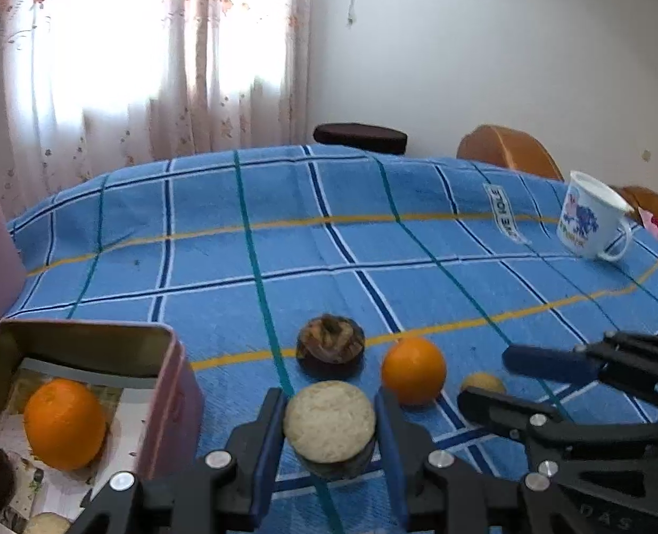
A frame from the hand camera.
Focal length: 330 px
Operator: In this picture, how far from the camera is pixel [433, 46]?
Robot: About 188.4cm
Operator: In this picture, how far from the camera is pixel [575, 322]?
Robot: About 22.2cm
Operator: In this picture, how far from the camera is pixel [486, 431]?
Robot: About 14.2cm
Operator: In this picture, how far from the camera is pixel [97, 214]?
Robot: About 28.1cm
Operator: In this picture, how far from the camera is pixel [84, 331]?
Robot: About 13.3cm
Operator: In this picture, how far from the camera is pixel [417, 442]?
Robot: About 8.1cm
